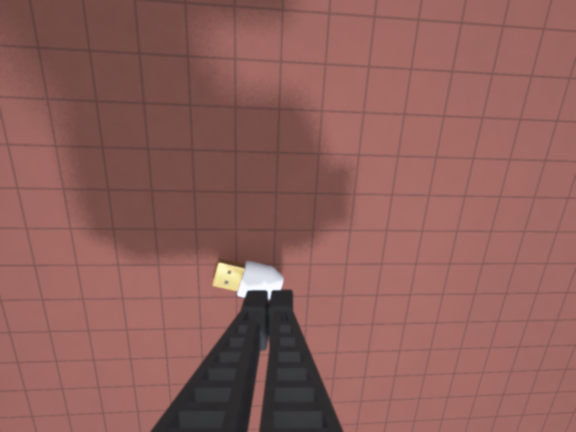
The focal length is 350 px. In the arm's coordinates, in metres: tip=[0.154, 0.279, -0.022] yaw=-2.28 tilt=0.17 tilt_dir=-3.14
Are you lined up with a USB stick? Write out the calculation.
USB stick: pixel (247, 276)
Where the gripper would land: (267, 274)
Offset right in the image: about -0.009 m
Offset up in the image: about 0.000 m
Image right, in the arm's axes = (cos(yaw), sin(yaw)) = (cos(-2.28), sin(-2.28)) = (-0.651, -0.759)
Image up, in the arm's axes = (-sin(yaw), cos(yaw)) = (0.759, -0.651)
Move = offset right * image right + offset up * image up = -0.009 * (-0.651, -0.759) + 0.000 * (0.759, -0.651) = (0.006, 0.007) m
Goal = tip + move = (0.154, 0.279) + (0.006, 0.007) = (0.160, 0.286) m
Distance to move = sqrt(0.006^2 + 0.007^2) = 0.009 m
Lined up (within 0.02 m)? 0.009 < 0.02, so yes
